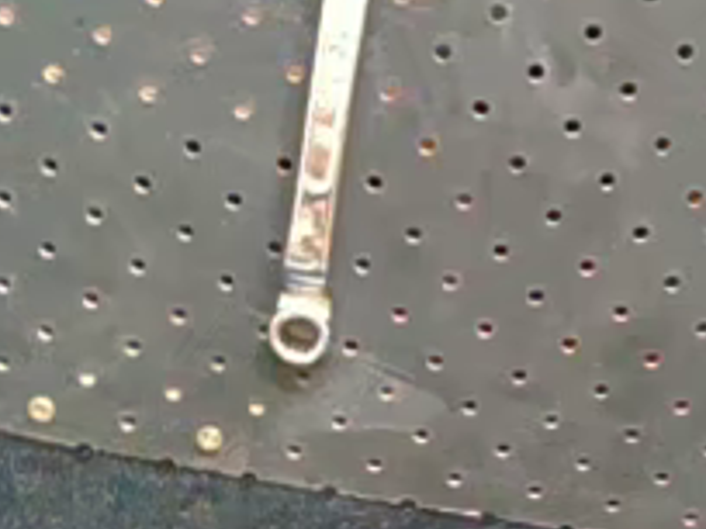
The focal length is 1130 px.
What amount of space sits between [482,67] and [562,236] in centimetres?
5.3

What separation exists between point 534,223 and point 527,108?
3.3cm

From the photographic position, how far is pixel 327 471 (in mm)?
359

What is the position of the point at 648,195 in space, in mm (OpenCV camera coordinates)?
(85, -20, 315)

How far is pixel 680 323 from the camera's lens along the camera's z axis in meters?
0.326

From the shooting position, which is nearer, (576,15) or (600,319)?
(576,15)

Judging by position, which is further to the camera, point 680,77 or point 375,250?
point 375,250

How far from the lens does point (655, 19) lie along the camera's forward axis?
299 millimetres

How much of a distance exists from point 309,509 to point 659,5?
0.598 ft

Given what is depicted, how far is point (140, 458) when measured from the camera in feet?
1.201

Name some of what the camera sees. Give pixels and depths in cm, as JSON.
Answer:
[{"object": "wrench", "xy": [330, 70], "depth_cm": 31.0}]

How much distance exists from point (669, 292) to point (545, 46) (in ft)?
0.263

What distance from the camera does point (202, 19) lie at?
0.317 meters

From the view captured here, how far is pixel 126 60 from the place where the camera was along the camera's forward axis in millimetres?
324

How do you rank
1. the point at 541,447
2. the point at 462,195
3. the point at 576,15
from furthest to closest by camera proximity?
the point at 541,447 → the point at 462,195 → the point at 576,15

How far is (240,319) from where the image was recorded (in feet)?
1.133

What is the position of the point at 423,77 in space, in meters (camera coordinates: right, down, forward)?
(0.021, -0.050, 0.313)

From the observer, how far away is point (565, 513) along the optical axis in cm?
35.2
